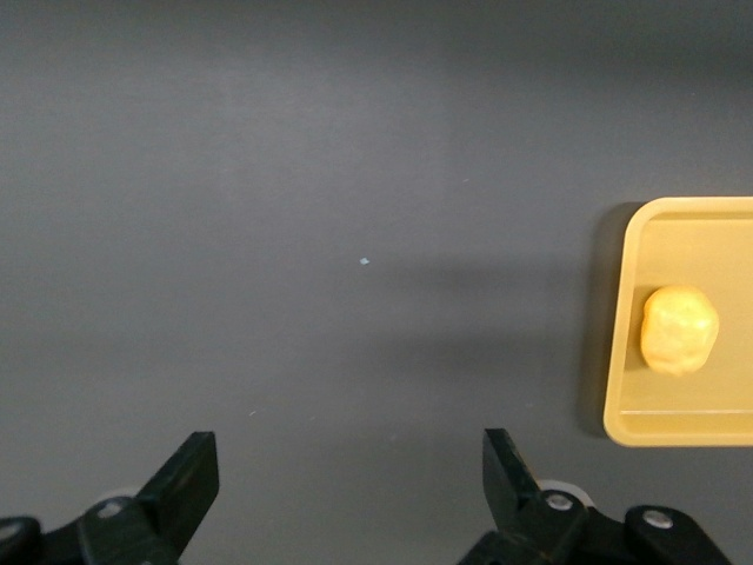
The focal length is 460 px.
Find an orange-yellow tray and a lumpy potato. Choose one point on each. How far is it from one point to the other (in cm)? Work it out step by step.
Orange-yellow tray: at (694, 243), depth ≈ 46.0 cm
Lumpy potato: at (680, 328), depth ≈ 43.3 cm
Difference in the image plane ≈ 9.1 cm
Depth difference = 46.0 - 43.3 = 2.7 cm
Distance = √(difference in the image plane² + depth difference²) = √(9.1² + 2.7²) = 9.5 cm
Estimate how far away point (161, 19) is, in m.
0.417
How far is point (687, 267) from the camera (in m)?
0.466
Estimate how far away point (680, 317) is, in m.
0.433
